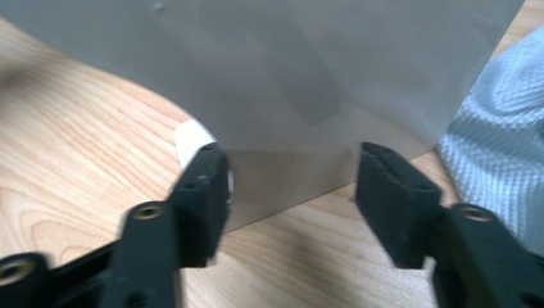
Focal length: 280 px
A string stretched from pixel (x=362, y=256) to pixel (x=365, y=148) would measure 5.7 cm.
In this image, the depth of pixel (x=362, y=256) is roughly 12.5 cm.
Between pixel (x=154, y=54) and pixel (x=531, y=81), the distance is 18.6 cm.
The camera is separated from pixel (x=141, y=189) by 16.2 cm.
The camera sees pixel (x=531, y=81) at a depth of 14.7 cm.
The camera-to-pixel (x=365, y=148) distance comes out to 9.6 cm.
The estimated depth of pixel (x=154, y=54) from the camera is 6.3 cm.
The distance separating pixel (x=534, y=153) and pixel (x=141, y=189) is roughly 20.2 cm.
